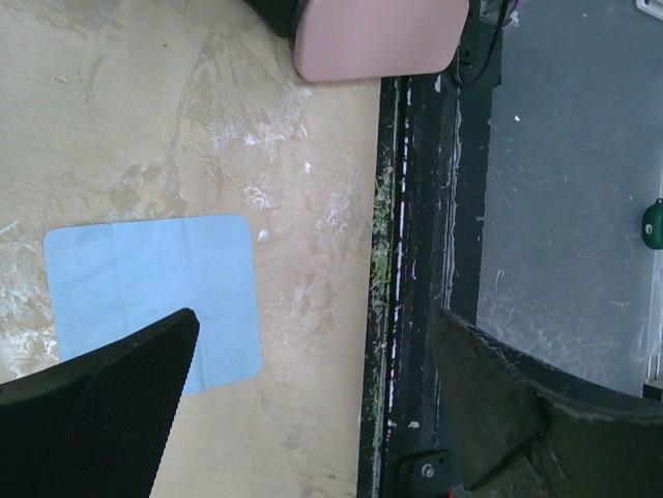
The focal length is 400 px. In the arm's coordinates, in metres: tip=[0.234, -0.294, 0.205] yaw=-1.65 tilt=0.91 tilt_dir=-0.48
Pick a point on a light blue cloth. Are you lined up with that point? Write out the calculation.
Light blue cloth: at (118, 275)
Spot straight below the gripper: (216, 280)
Offset right in the picture ~ -0.068 m
Offset up in the picture ~ 0.007 m
Picture right, in the arm's axes = (cos(yaw), sin(yaw)) = (cos(-1.65), sin(-1.65)) = (-0.079, -0.997)
Picture up, in the arm's axes = (-sin(yaw), cos(yaw)) = (0.997, -0.079)
Move = offset right * picture right + offset up * picture up = -0.068 * (-0.079, -0.997) + 0.007 * (0.997, -0.079) = (0.012, 0.067) m
Target = tip + move = (0.234, -0.294) + (0.012, 0.067) = (0.246, -0.227) m
Distance to move = sqrt(0.012**2 + 0.067**2) = 0.068 m
Lined up (within 0.02 m)? 0.068 >= 0.02, so no
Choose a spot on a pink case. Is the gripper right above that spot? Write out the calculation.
Pink case: at (348, 38)
Spot straight below the gripper: (216, 280)
Offset right in the picture ~ 0.098 m
Offset up in the picture ~ 0.195 m
Picture right, in the arm's axes = (cos(yaw), sin(yaw)) = (cos(-1.65), sin(-1.65)) = (-0.079, -0.997)
Picture up, in the arm's axes = (-sin(yaw), cos(yaw)) = (0.997, -0.079)
Move = offset right * picture right + offset up * picture up = 0.098 * (-0.079, -0.997) + 0.195 * (0.997, -0.079) = (0.187, -0.113) m
Target = tip + move = (0.234, -0.294) + (0.187, -0.113) = (0.421, -0.407) m
Distance to move = sqrt(0.187**2 + (-0.113)**2) = 0.218 m
Lined up (within 0.02 m)? 0.218 >= 0.02, so no
